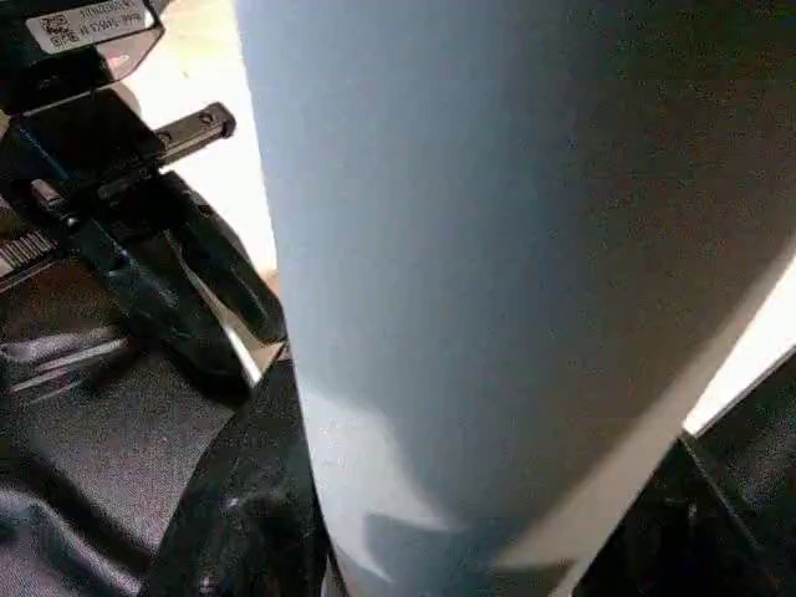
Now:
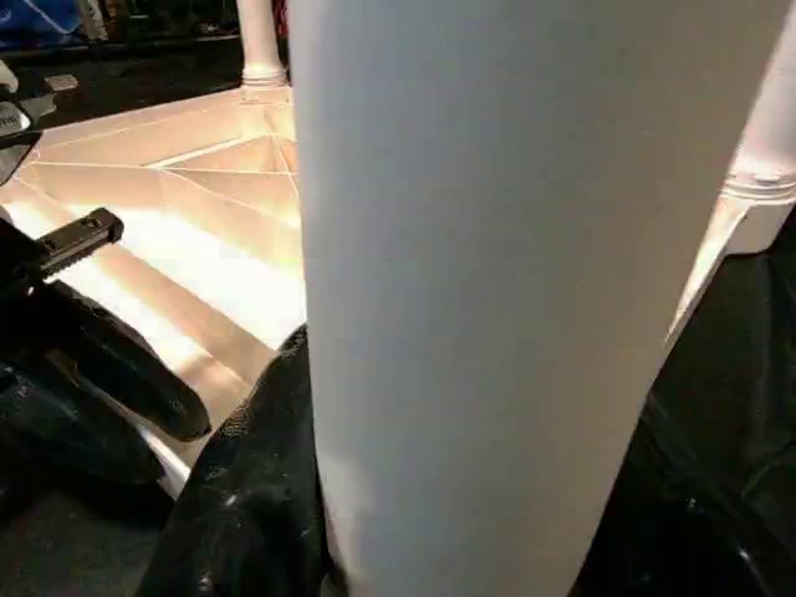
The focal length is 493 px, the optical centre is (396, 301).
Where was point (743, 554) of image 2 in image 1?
on the gripper
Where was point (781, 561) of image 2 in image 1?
on the gripper
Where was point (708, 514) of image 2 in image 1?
on the gripper
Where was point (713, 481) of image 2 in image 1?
on the gripper
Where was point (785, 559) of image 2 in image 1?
on the gripper
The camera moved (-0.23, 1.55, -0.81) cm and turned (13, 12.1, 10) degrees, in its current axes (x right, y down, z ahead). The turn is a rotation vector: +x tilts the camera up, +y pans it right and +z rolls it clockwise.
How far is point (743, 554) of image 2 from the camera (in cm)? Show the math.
Match in image 1: it moves with the camera, so can't triangulate
Depth: about 5.6 cm
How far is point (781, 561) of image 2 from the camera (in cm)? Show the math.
Match in image 1: it moves with the camera, so can't triangulate
Depth: about 5.5 cm
